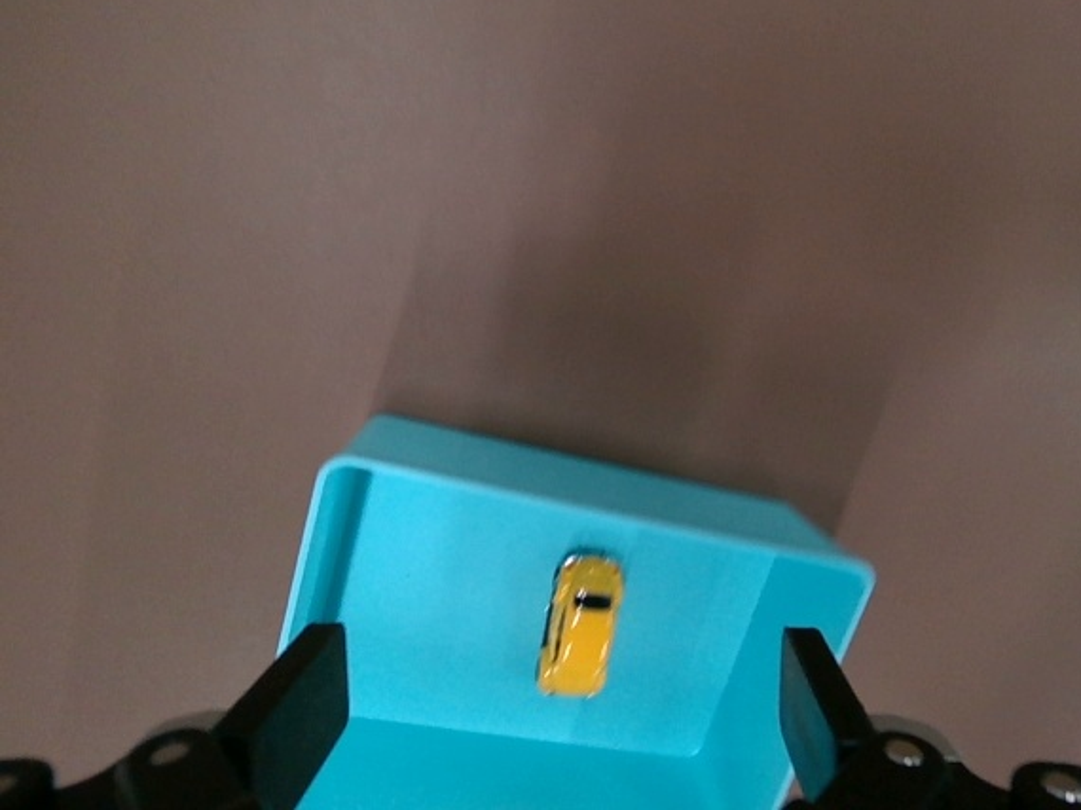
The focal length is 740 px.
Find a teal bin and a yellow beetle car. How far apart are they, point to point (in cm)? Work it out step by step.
Teal bin: at (571, 475), depth ~ 43.2 cm
Yellow beetle car: at (579, 621), depth ~ 47.2 cm
Difference in the image plane ~ 10.0 cm
Depth difference = 47.2 - 43.2 = 4.0 cm
Straight-line distance = sqrt(difference in the image plane**2 + depth difference**2) = sqrt(10.0**2 + 4.0**2) = 10.8 cm
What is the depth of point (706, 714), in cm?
53.8
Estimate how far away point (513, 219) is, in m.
0.427
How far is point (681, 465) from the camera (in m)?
0.491
